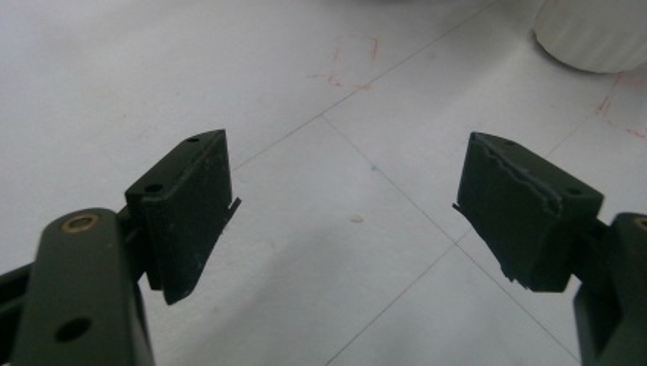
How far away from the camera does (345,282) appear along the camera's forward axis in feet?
0.435

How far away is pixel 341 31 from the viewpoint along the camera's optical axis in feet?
0.681

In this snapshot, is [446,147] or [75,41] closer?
[446,147]

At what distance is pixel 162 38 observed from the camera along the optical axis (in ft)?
0.677

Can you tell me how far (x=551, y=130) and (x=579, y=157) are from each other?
1.9cm

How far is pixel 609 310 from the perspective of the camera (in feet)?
0.209

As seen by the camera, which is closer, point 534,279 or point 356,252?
point 534,279

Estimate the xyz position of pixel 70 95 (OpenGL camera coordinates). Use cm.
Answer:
(-14.1, 4.9, -18.3)

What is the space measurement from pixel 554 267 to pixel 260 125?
138 mm

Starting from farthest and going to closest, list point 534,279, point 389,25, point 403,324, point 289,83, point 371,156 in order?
point 389,25
point 289,83
point 371,156
point 403,324
point 534,279

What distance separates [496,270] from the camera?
5.30 inches

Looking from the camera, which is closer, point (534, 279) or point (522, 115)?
point (534, 279)

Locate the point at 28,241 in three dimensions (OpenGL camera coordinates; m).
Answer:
(-0.127, -0.026, -0.142)

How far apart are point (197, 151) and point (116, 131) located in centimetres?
11.0

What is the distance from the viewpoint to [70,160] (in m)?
0.162

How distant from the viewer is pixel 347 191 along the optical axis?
0.153 meters

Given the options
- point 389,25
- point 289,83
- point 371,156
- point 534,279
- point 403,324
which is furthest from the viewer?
point 389,25

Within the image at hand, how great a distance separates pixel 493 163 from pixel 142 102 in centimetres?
17.5

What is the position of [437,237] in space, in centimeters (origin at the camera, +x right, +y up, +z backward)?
(5.0, -2.4, -14.2)

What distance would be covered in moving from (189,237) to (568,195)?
0.086 metres

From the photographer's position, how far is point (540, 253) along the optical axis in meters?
0.074

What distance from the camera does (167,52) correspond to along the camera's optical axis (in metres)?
0.200

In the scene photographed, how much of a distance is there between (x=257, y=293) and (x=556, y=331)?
0.376ft
